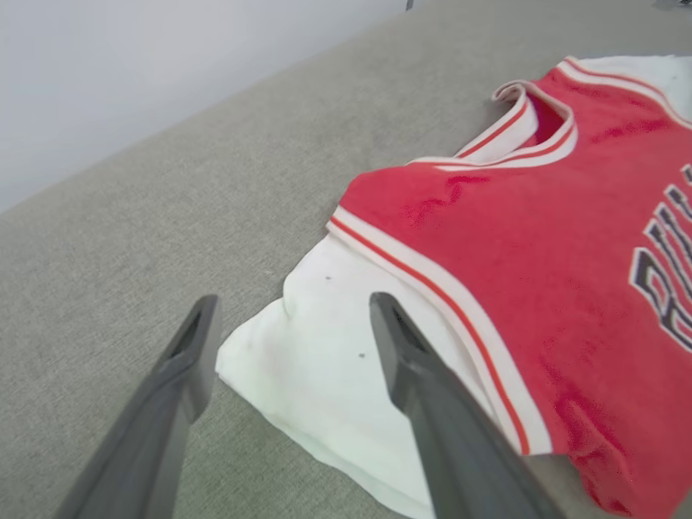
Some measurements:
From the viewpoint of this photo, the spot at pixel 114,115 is 375 mm away.
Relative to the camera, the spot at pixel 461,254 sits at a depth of 204 mm.
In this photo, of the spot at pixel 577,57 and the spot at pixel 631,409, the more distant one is the spot at pixel 577,57.
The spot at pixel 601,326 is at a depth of 180 mm.
